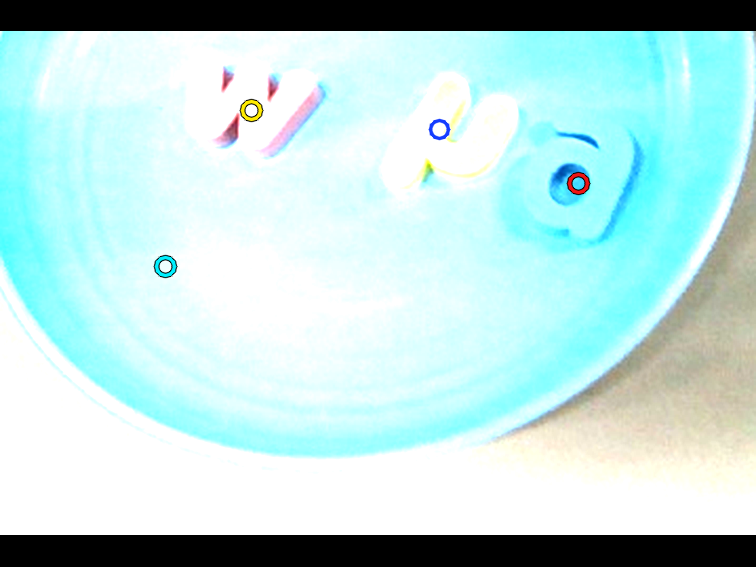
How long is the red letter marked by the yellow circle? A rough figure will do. 33 mm
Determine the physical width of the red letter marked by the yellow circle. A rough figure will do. 23 mm
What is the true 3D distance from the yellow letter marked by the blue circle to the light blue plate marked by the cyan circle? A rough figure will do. 80 mm
